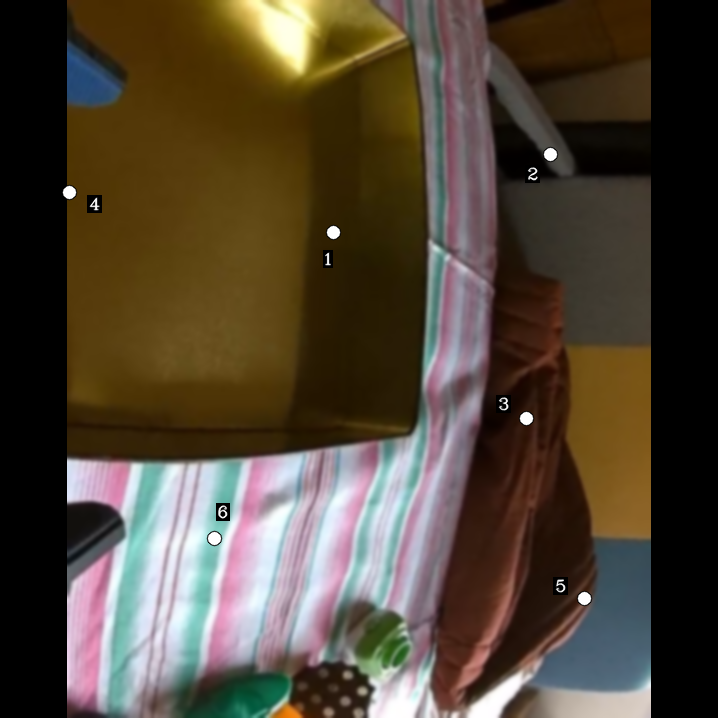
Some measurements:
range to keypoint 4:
0.164 m
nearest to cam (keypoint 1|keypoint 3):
Keypoint 1
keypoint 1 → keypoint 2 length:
0.796 m
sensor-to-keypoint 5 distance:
0.545 m
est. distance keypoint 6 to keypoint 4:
0.186 m
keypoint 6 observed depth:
0.231 m
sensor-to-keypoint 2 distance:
0.873 m
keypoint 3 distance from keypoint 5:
0.315 m
